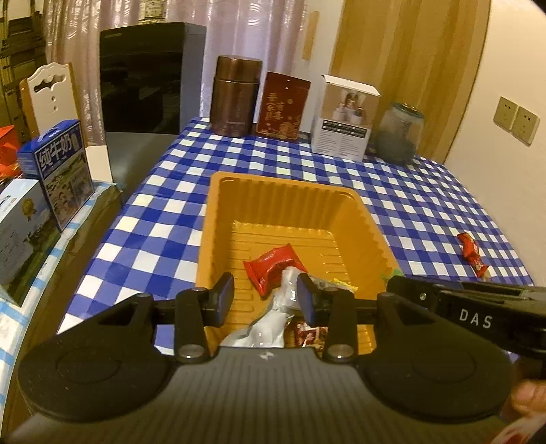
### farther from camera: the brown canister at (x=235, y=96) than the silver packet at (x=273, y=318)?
Yes

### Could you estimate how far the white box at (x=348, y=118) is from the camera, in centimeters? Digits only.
54.2

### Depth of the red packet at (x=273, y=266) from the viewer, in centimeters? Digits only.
26.3

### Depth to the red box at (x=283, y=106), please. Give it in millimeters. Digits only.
569

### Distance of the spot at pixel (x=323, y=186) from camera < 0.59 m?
Yes

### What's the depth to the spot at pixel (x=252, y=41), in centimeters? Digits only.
121.0

